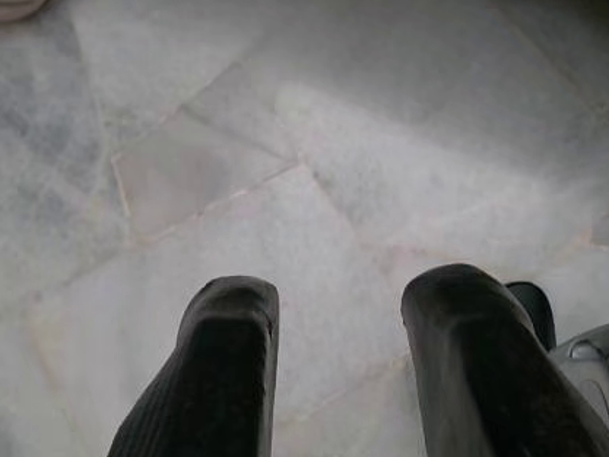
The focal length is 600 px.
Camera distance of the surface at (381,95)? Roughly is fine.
It's roughly 0.66 m from the lens.
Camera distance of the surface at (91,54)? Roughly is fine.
It's roughly 0.70 m from the lens.
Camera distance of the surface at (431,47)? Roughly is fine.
It's roughly 0.66 m from the lens.
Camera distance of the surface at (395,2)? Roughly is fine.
It's roughly 0.67 m from the lens.
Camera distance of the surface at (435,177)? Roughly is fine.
It's roughly 0.64 m from the lens.
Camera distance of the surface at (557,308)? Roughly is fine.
It's roughly 0.61 m from the lens.
